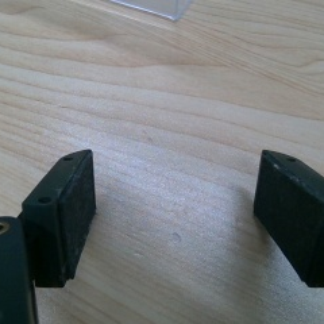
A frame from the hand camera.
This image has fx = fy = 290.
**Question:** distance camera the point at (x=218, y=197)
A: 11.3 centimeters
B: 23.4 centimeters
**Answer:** A

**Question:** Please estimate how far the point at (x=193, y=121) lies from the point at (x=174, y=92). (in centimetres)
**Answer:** 1.8 centimeters

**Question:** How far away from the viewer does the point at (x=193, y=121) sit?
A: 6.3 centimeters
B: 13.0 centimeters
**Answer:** B

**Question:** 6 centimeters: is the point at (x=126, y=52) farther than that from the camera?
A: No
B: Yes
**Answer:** B

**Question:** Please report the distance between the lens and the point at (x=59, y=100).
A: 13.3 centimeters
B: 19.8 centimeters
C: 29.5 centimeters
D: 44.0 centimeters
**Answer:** A

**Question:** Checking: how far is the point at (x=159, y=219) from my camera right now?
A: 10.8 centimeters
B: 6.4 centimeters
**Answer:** A

